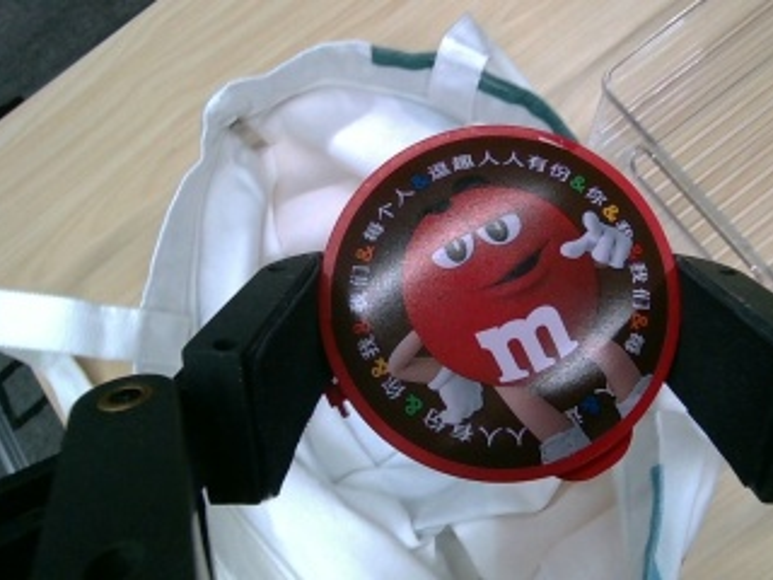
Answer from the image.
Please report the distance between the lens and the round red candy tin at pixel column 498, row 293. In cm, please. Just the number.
9.1

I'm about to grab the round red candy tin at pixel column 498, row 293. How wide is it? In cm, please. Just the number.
6.4

